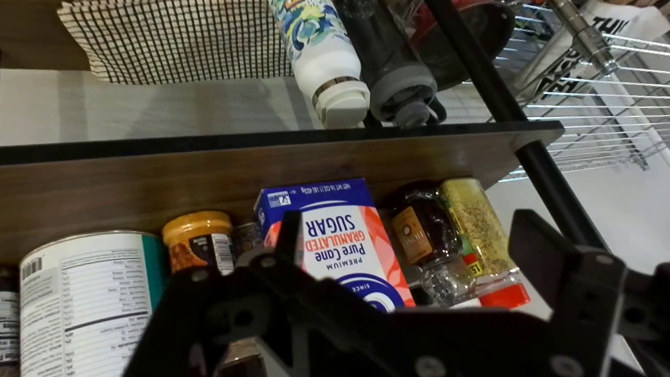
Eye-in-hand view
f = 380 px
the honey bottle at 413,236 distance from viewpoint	391 mm.
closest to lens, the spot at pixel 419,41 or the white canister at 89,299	The white canister at 89,299.
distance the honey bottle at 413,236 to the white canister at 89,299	280 mm.
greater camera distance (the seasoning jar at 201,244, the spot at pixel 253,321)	The seasoning jar at 201,244.
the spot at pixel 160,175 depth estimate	242 mm.
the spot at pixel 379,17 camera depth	535 mm.
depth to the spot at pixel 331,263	292 mm.
